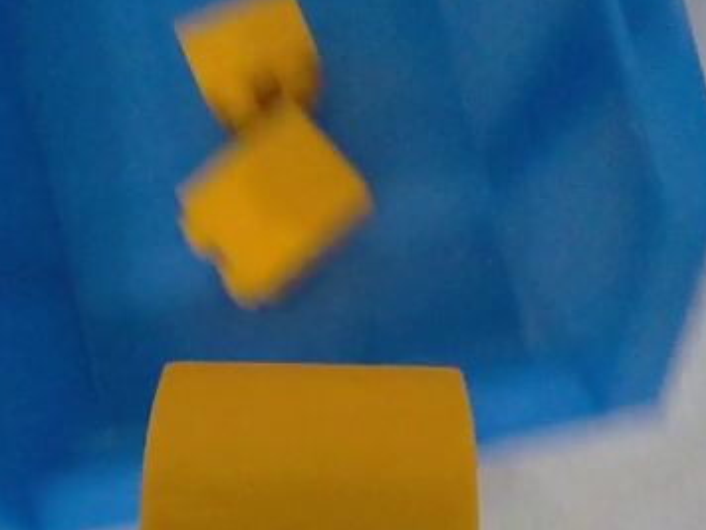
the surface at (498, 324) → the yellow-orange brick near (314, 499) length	6.2 in
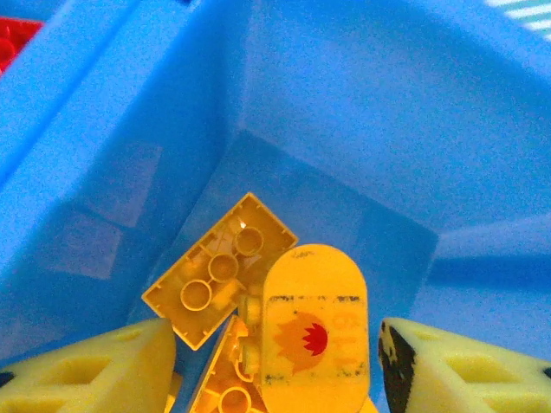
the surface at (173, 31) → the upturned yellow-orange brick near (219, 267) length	4.0 in
